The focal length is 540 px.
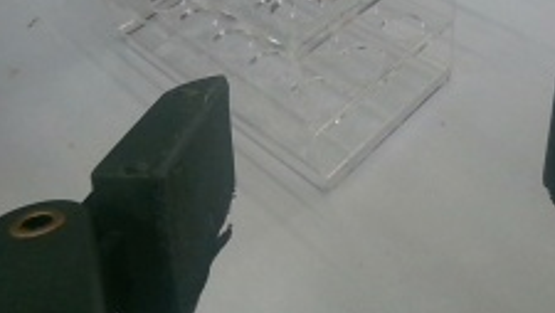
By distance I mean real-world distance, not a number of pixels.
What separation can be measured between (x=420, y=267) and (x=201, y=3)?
11.8 cm

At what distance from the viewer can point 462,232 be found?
184 millimetres

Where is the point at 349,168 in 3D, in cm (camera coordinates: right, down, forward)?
(2.9, 0.5, 21.1)

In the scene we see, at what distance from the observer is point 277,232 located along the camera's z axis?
0.657 ft

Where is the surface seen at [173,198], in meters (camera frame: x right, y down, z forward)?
(-0.014, 0.006, 0.077)

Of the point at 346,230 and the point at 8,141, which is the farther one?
the point at 8,141

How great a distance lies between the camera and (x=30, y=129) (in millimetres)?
260

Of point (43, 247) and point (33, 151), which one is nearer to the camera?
point (43, 247)

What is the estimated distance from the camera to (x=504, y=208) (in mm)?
186

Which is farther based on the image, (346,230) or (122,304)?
(346,230)

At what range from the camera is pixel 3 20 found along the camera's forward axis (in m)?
0.321

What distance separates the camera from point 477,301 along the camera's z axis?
16.9 centimetres

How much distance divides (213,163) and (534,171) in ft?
0.480

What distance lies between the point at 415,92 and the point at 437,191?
49 mm

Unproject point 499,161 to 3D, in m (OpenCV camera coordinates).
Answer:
(0.086, 0.002, 0.198)

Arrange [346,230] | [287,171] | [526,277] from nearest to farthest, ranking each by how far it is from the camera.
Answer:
[526,277]
[346,230]
[287,171]

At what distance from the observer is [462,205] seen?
0.191 metres

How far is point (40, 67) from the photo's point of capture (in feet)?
0.942

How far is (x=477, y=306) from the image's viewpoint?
0.552 ft

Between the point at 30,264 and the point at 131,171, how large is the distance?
0.053 ft

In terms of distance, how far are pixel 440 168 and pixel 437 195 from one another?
1.2 cm

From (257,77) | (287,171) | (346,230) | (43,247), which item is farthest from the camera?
(257,77)

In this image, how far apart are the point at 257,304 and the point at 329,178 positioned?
0.177 feet
